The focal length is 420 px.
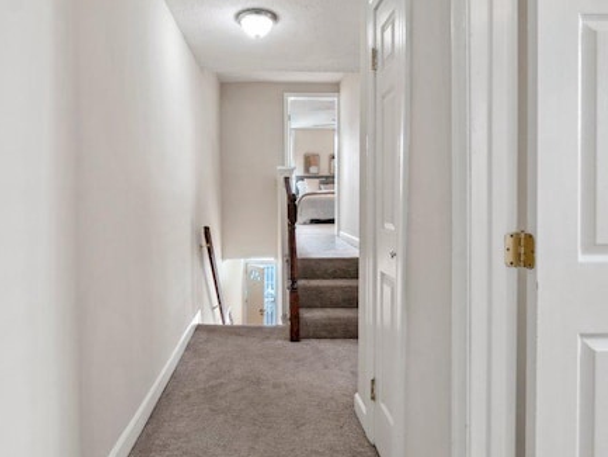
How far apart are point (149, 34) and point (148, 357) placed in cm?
183

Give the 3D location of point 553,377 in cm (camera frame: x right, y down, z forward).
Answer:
(62, 37, 109)

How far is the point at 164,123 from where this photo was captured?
2711 millimetres

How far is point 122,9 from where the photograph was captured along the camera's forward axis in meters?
1.86

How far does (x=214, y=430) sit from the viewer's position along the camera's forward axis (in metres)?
2.10

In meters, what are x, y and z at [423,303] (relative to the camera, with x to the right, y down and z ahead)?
(0.40, 0.25, 1.42)

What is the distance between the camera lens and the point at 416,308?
1473 mm

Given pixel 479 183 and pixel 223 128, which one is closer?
pixel 479 183

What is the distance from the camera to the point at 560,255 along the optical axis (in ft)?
3.47

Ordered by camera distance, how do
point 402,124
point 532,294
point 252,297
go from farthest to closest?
point 252,297 → point 402,124 → point 532,294

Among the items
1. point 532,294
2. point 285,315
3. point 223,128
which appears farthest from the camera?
point 223,128

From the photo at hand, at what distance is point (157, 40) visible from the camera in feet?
8.28

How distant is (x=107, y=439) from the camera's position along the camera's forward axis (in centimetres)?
168

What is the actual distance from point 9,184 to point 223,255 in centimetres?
480

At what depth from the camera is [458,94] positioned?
1127mm

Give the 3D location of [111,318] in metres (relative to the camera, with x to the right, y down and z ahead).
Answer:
(-0.82, 0.38, 1.76)

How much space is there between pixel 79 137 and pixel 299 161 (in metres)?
10.4

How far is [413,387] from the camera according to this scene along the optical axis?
1.49 m

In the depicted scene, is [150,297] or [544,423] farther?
[150,297]

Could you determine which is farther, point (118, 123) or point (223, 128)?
point (223, 128)

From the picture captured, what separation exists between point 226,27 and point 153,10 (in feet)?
2.79

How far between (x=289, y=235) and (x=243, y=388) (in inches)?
55.0

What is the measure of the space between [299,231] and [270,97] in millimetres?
2091
